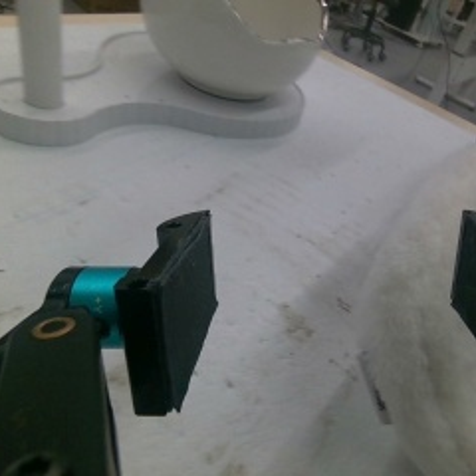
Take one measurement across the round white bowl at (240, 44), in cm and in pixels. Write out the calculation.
Physical size: about 11.5 cm
Edges: (157, 49), (318, 49)
Apparent size = 318 - 157 = 161 px
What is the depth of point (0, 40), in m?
0.317
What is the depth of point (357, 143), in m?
0.375
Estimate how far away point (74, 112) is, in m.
0.249
